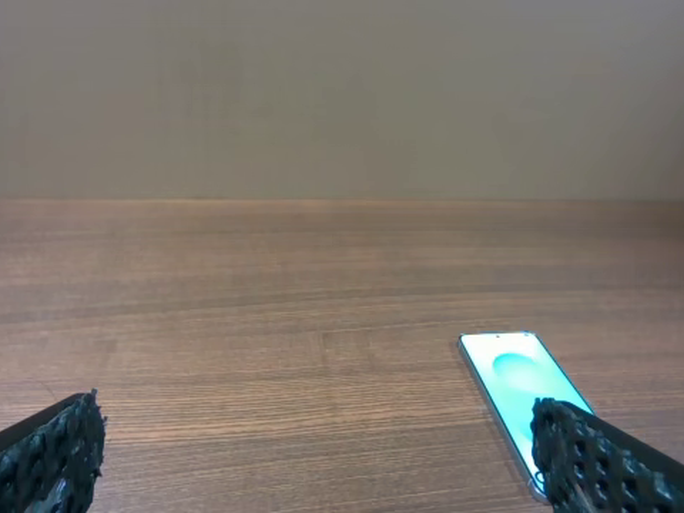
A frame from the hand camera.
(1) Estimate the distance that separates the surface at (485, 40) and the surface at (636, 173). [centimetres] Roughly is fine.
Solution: 34 centimetres
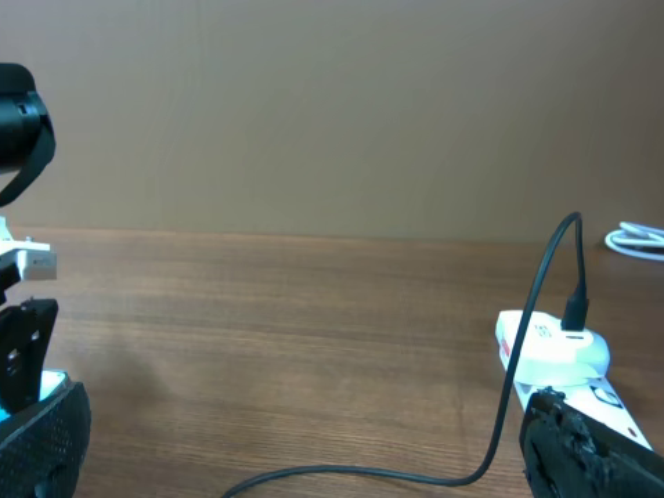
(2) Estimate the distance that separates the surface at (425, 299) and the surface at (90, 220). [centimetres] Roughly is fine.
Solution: 51 centimetres
